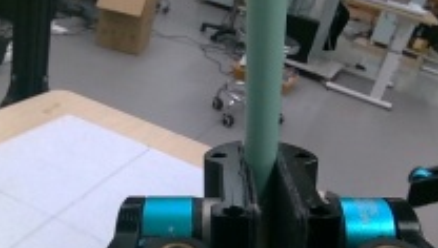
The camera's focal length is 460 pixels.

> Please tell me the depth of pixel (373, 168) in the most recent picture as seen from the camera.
235 cm
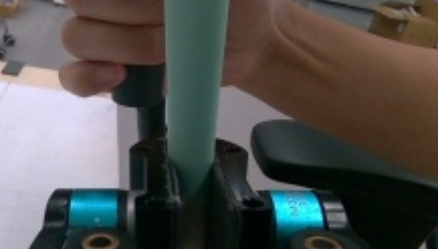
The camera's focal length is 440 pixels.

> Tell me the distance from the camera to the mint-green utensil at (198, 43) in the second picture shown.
8 cm
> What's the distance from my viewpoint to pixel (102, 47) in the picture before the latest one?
308 cm
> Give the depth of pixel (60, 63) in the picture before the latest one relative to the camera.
263 cm
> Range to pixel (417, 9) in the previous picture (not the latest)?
324 cm
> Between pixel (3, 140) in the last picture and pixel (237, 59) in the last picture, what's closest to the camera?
pixel (237, 59) in the last picture
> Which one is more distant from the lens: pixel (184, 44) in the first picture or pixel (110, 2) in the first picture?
pixel (184, 44) in the first picture
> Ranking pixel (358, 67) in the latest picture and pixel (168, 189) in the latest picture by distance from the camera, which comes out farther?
pixel (358, 67) in the latest picture
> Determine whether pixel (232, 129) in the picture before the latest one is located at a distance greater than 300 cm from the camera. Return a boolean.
false
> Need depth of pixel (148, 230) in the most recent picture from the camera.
8 cm
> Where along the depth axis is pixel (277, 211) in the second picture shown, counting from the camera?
8 cm
